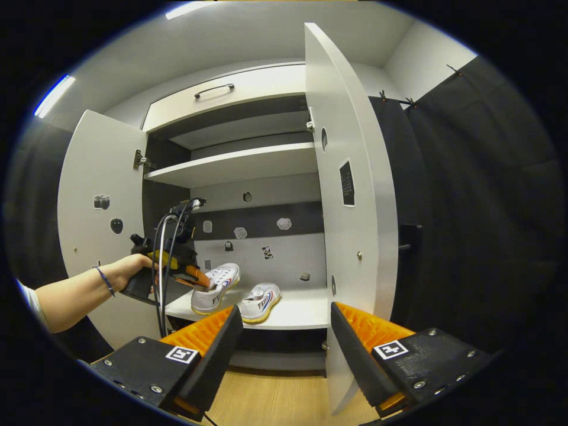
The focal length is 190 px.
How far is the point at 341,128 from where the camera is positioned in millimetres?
166

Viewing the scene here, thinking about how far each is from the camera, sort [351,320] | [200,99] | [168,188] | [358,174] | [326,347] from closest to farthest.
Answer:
[351,320], [358,174], [326,347], [200,99], [168,188]

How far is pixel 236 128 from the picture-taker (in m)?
0.599

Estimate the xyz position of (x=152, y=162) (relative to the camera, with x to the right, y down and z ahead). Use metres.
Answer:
(-0.443, -0.198, 0.502)

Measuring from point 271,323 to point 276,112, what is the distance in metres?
0.693

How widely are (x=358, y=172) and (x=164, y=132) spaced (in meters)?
0.645

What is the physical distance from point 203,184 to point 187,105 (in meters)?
0.369

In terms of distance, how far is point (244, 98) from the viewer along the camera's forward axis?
0.420m

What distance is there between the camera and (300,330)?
59.8cm

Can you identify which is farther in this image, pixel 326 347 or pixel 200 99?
pixel 200 99

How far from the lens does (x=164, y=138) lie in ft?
1.766

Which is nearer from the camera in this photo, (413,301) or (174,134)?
(174,134)

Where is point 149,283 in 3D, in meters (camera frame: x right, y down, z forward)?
(-0.272, 0.161, 0.283)

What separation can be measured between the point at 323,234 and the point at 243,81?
66.7cm

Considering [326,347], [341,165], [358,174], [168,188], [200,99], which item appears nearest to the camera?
[358,174]

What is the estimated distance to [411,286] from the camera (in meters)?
0.744

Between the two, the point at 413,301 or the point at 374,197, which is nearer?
the point at 374,197

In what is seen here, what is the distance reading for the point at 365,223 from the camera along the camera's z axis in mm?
138

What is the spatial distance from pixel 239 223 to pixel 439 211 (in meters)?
0.986

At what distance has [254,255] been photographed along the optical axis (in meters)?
0.722

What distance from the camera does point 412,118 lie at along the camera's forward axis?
82.2 centimetres

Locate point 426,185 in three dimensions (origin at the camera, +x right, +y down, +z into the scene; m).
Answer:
(0.767, -0.174, 0.790)

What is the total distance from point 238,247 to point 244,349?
462 millimetres
